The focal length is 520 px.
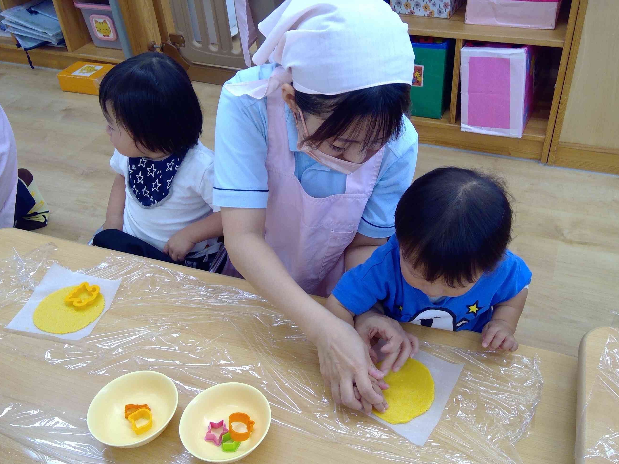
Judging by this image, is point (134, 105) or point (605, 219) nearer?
point (134, 105)

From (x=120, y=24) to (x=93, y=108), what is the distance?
0.44 metres

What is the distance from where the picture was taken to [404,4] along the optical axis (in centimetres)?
206

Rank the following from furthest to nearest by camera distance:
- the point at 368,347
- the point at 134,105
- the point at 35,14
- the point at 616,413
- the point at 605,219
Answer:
1. the point at 35,14
2. the point at 605,219
3. the point at 134,105
4. the point at 368,347
5. the point at 616,413

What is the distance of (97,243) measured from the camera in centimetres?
109

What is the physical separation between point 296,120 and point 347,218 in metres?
0.23

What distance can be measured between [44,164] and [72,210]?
0.42 metres

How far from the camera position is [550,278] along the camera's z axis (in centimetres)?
164

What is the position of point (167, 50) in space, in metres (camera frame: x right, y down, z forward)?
(-0.77, -0.98, 2.79)

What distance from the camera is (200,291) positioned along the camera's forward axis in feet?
2.74

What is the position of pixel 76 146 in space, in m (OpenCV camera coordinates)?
(-1.08, -0.40, 2.41)

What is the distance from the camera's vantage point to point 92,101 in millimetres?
2736

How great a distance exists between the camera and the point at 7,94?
2841 millimetres

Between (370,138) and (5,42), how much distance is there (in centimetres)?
325

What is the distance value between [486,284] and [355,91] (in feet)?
1.18

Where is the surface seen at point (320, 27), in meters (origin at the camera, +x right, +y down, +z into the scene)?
(0.01, -0.25, 0.64)

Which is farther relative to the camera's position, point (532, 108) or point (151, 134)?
point (532, 108)

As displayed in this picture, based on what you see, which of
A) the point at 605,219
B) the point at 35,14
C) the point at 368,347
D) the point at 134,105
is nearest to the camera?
the point at 368,347

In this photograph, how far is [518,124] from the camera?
6.59 feet

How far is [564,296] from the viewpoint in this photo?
5.20 ft

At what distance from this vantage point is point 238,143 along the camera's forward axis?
837mm

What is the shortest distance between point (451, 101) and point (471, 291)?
1.53 metres
